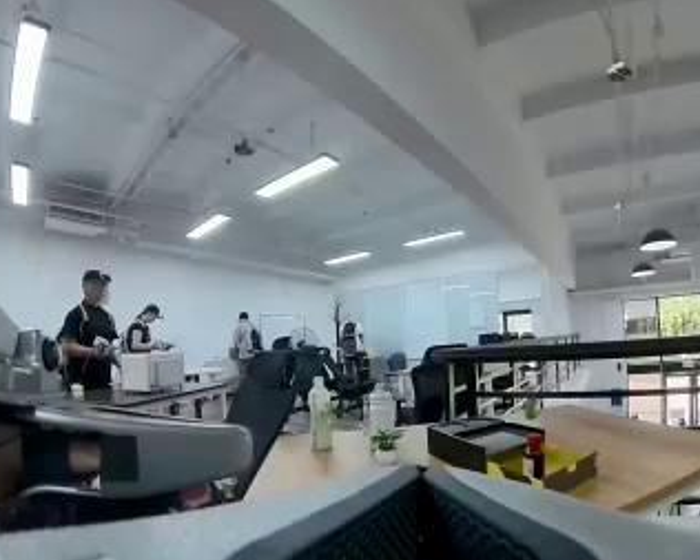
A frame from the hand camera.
What's the z-distance of the surface at (484,67) from the camera? I need it in centimeters.
approximately 265 centimeters
What is the depth value of the surface at (309,443)? I need it in centimeters.
approximately 100 centimeters
What distance is the box at (497,446) from the camera at? I need it in centimeters.
approximately 66 centimeters
